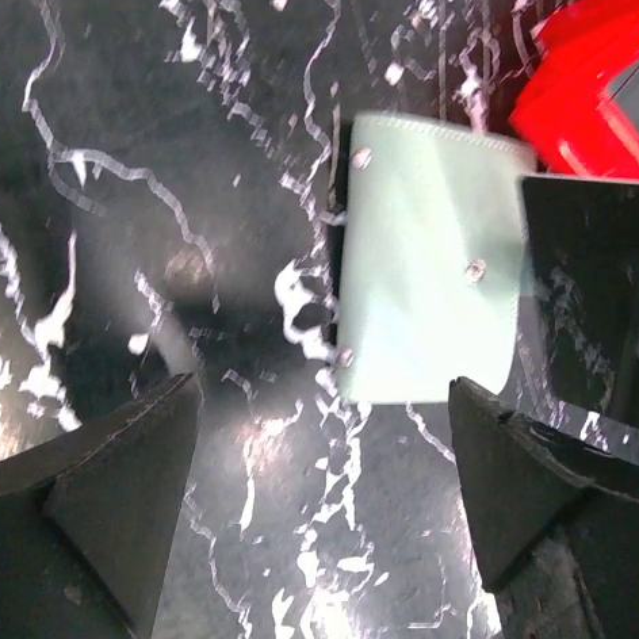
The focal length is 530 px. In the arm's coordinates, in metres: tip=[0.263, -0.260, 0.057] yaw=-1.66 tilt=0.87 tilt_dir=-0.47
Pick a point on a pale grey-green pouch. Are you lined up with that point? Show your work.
Pale grey-green pouch: at (432, 186)
Spot straight below the gripper: (269, 362)
Gap right in the image ≈ 0.056 m
Gap up in the image ≈ 0.065 m
Image right, in the arm's axes = (cos(yaw), sin(yaw)) = (cos(-1.66), sin(-1.66)) = (-0.089, -0.996)
Image up, in the arm's axes = (-sin(yaw), cos(yaw)) = (0.996, -0.089)
Move = gap right × image right + gap up × image up = 0.056 × (-0.089, -0.996) + 0.065 × (0.996, -0.089) = (0.060, -0.062) m
New position = tip + move = (0.263, -0.260) + (0.060, -0.062) = (0.323, -0.322) m
Distance to move = √(0.060² + (-0.062)²) = 0.086 m
Lined up (within 0.02 m)? 0.086 ≥ 0.02, so no
